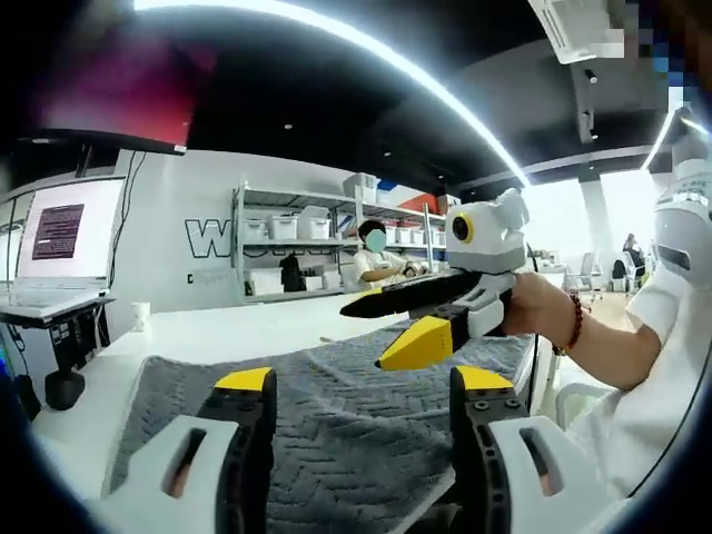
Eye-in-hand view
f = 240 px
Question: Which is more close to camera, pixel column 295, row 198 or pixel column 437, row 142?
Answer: pixel column 295, row 198

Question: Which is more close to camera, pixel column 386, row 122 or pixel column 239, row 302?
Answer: pixel column 239, row 302

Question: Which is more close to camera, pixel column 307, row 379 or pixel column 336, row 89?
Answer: pixel column 307, row 379

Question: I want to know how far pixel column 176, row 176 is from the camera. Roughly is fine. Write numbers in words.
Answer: two hundred three centimetres

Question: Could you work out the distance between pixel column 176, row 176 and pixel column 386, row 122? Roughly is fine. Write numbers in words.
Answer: two hundred eighty-nine centimetres

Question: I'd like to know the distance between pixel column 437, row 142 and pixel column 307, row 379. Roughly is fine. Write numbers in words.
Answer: four hundred nine centimetres

